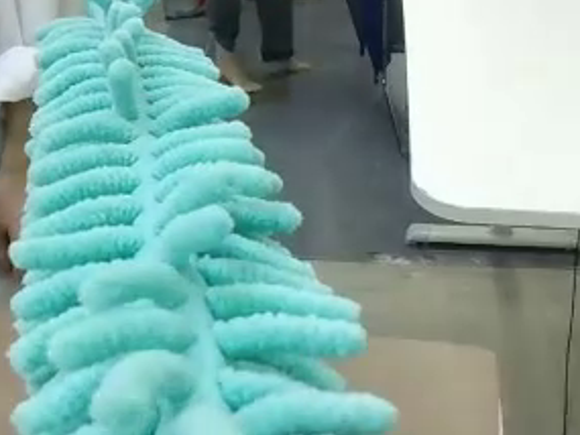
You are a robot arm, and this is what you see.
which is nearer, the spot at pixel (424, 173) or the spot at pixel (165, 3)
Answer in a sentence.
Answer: In this photo, of the spot at pixel (424, 173) and the spot at pixel (165, 3), the one closer to the camera is the spot at pixel (424, 173).
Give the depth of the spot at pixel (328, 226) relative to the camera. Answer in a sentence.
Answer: Along the camera's viewing axis, the spot at pixel (328, 226) is 1.86m out.
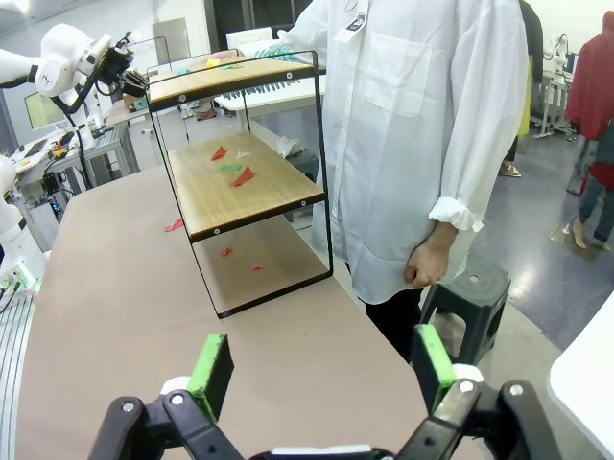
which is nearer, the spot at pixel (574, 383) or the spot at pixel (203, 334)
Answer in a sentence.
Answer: In this photo, of the spot at pixel (574, 383) and the spot at pixel (203, 334), the one closer to the camera is the spot at pixel (574, 383).
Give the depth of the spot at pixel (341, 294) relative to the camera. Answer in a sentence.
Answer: Along the camera's viewing axis, the spot at pixel (341, 294) is 0.55m out.
